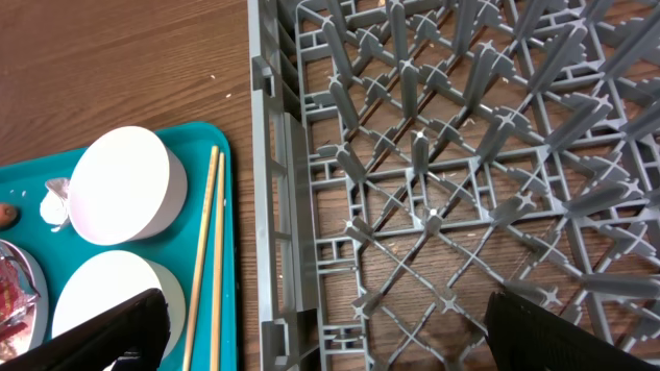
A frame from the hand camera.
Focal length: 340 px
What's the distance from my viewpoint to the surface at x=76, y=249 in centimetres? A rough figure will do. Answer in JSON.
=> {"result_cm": 38}
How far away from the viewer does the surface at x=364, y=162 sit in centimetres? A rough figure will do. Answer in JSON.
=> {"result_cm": 32}
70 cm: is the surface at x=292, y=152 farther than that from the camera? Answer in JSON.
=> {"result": false}
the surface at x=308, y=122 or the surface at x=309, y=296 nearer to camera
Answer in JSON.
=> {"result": "surface at x=309, y=296"}
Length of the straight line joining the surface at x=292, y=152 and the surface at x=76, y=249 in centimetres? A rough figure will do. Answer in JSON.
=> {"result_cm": 29}
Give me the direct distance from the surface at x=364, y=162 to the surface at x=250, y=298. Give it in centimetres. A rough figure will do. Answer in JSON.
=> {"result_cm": 17}
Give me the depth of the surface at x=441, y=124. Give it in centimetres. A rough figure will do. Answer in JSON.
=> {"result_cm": 28}
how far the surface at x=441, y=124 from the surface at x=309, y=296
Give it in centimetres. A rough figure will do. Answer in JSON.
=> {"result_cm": 17}
